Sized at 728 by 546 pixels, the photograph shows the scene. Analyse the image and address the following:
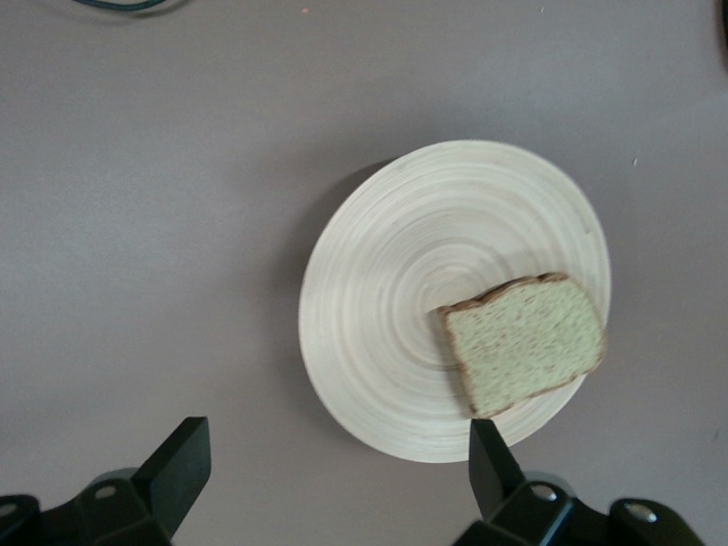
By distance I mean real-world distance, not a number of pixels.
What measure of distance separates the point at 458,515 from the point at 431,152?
1.305 feet

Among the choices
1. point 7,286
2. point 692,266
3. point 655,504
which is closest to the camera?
point 655,504

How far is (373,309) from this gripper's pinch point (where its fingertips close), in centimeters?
24.8

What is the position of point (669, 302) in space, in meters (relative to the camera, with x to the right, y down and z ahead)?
(0.349, 0.028, 0.505)

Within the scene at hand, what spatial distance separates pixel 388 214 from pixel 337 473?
0.269m

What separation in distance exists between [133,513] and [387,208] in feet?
1.021

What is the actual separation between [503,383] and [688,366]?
10.95 inches

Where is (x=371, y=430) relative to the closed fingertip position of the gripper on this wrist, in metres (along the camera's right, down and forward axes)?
(0.014, 0.081, 0.248)

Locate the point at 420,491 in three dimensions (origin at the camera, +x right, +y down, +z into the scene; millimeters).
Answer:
(57, 233, 478)

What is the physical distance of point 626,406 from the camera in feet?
1.703

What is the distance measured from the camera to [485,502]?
0.423 feet

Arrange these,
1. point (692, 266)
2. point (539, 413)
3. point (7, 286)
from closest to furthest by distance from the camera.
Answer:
point (7, 286), point (539, 413), point (692, 266)

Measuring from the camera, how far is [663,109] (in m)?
0.456

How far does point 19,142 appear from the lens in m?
0.334

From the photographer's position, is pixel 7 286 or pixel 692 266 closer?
pixel 7 286

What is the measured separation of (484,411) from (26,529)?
387 mm

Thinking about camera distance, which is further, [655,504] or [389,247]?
[389,247]

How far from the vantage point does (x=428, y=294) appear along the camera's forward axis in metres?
0.425

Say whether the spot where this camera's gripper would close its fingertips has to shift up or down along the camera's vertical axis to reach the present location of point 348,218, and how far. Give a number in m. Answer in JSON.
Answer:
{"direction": "up", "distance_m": 0.111}

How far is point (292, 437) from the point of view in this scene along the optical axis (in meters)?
0.432

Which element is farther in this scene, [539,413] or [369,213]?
[539,413]

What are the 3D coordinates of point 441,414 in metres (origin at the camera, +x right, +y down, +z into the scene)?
(0.074, 0.137, 0.440)

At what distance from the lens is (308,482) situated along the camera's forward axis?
1.458 feet

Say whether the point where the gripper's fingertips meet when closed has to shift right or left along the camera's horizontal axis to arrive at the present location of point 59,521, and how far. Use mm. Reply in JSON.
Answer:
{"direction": "left", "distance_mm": 62}

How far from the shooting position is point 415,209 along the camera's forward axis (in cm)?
39.3

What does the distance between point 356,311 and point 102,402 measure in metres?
0.236

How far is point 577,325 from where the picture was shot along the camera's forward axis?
1.381 feet
